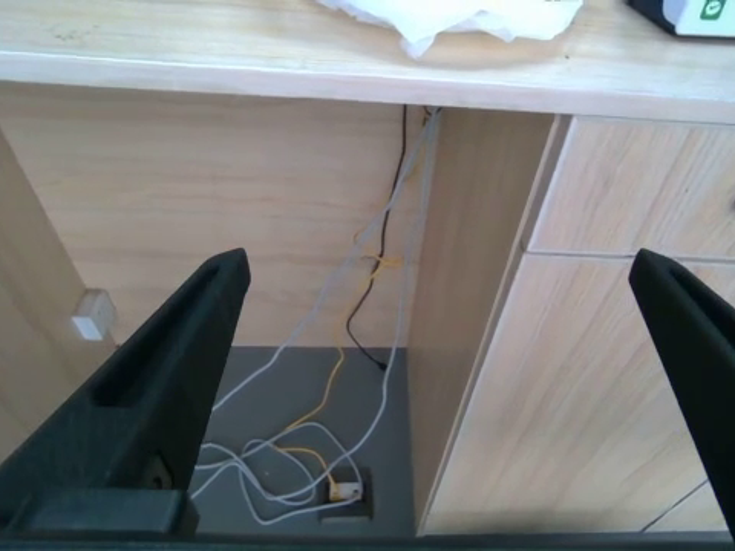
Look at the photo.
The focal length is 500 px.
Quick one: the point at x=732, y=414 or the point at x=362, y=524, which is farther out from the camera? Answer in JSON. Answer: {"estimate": "point at x=362, y=524"}
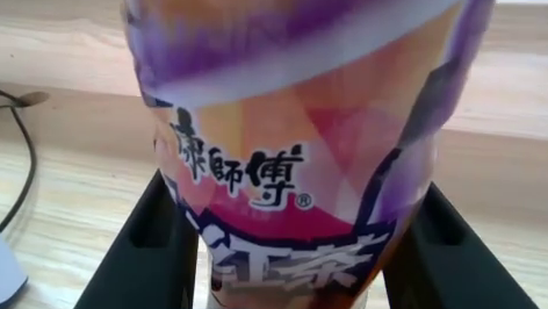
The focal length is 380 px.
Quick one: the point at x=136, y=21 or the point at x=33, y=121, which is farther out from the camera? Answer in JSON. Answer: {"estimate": "point at x=33, y=121"}
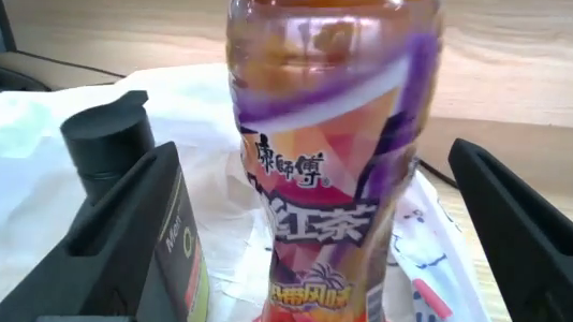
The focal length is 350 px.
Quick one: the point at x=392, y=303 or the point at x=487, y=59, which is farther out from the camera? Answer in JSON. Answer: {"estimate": "point at x=487, y=59"}
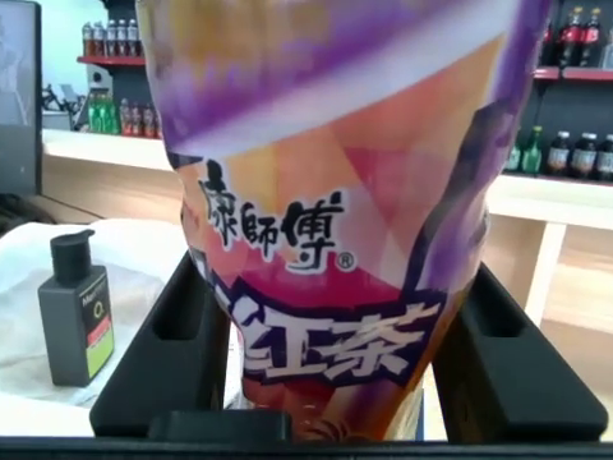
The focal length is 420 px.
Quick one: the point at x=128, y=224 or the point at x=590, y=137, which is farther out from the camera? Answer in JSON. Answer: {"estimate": "point at x=590, y=137"}
